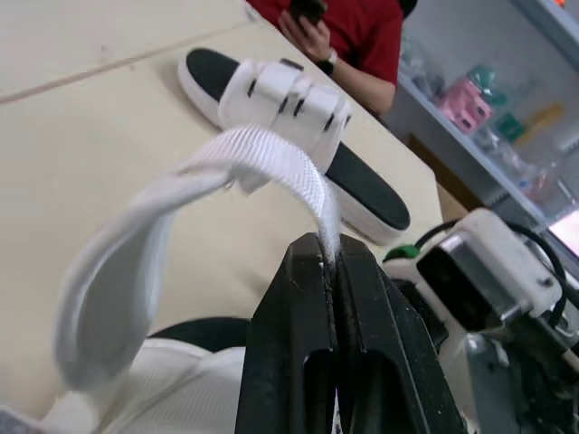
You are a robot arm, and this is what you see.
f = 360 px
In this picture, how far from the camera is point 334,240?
about 82 mm
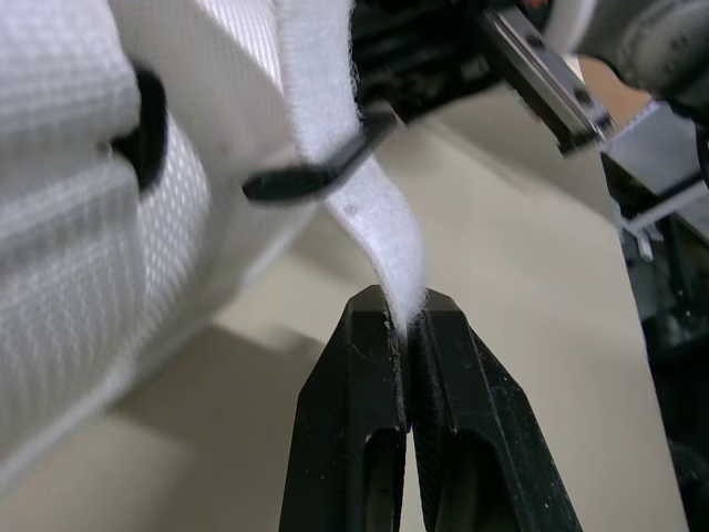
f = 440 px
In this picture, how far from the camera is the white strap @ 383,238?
about 75 mm
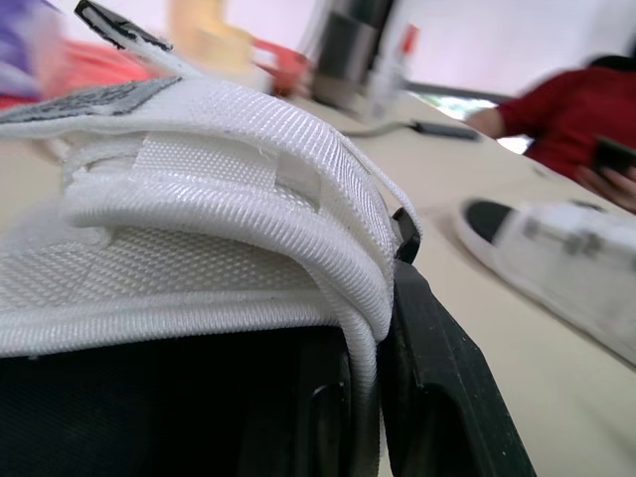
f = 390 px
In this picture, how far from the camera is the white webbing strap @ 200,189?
about 55 mm
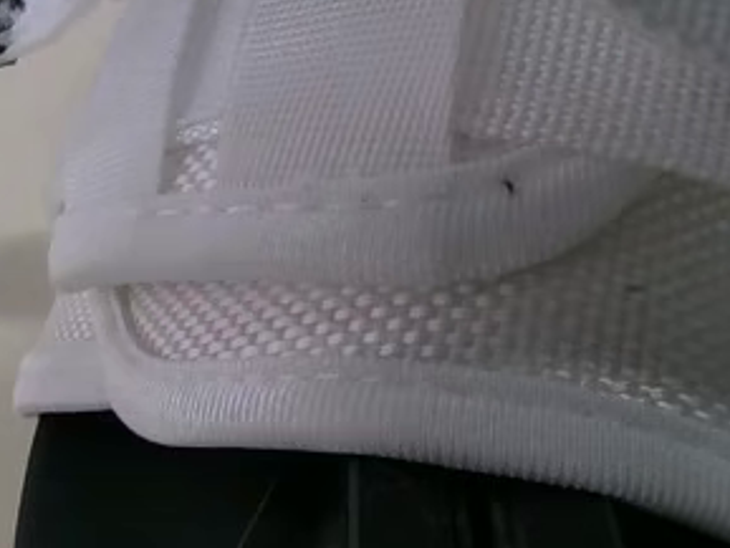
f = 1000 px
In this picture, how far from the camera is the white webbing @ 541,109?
about 65 mm
